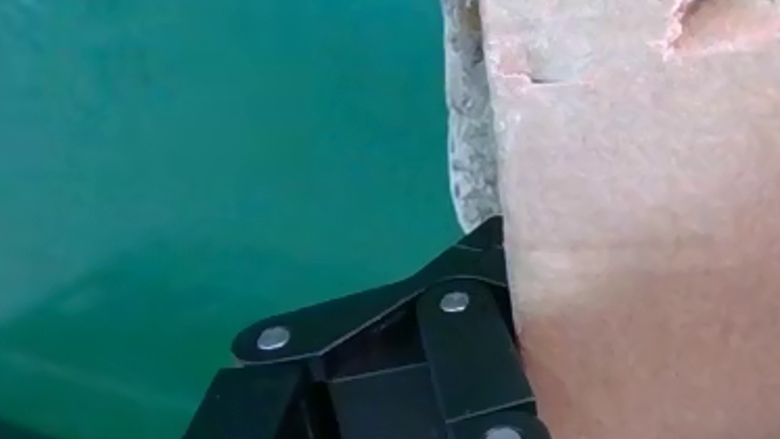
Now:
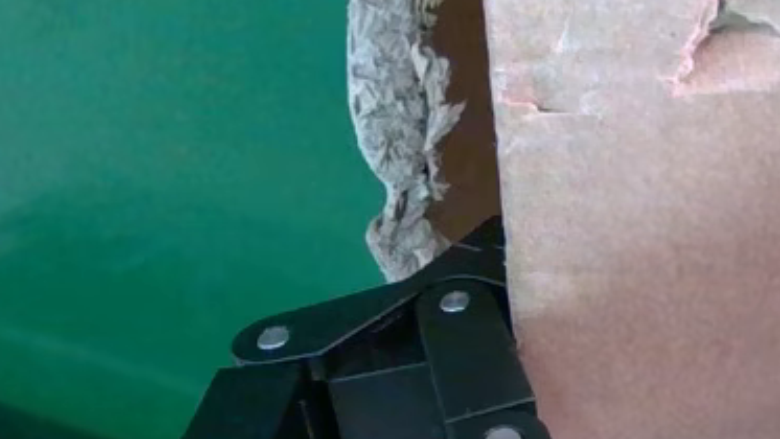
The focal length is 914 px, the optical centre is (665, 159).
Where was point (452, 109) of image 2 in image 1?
hidden
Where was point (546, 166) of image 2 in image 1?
moved
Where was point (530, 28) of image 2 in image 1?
moved
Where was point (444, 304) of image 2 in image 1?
on the gripper
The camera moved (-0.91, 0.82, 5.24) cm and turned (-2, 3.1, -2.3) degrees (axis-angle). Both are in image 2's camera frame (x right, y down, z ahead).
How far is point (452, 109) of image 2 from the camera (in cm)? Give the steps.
Same point in image 1: hidden, so can't triangulate
Depth by eye ≈ 18.6 cm
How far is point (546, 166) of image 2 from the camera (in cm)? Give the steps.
Same point in image 1: it moved, so can't triangulate
Depth by eye ≈ 11.4 cm
